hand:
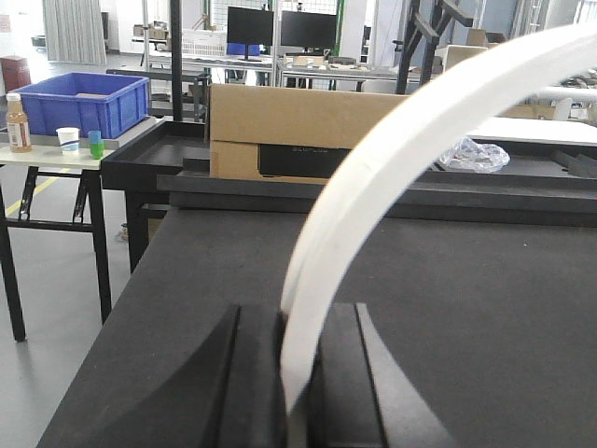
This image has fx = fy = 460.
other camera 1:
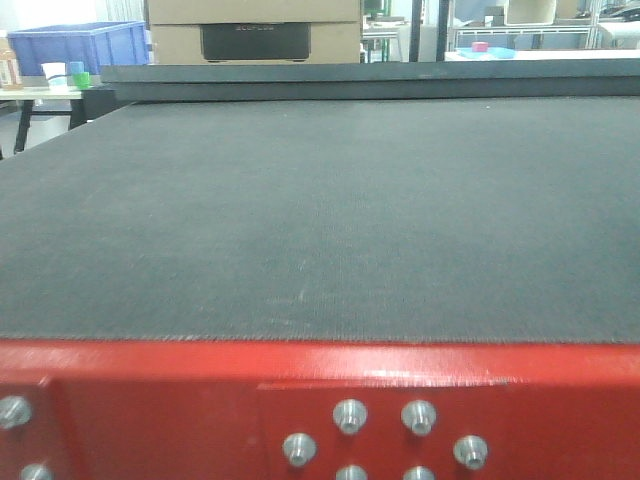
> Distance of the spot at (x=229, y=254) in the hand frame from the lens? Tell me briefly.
Close to 88.1 cm.
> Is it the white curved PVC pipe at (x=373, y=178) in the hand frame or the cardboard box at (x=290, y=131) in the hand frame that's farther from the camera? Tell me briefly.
It would be the cardboard box.
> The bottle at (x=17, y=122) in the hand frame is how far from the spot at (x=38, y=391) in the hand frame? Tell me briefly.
roughly 84.1 cm
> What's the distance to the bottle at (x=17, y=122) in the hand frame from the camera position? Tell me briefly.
143.3 cm, roughly.
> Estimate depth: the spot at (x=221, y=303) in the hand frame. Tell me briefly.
Close to 73.3 cm.
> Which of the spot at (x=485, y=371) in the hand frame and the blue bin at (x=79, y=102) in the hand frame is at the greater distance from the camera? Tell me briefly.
The blue bin at (x=79, y=102) in the hand frame.
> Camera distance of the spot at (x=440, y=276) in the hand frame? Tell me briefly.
The camera is 85.4 cm from the spot at (x=440, y=276) in the hand frame.
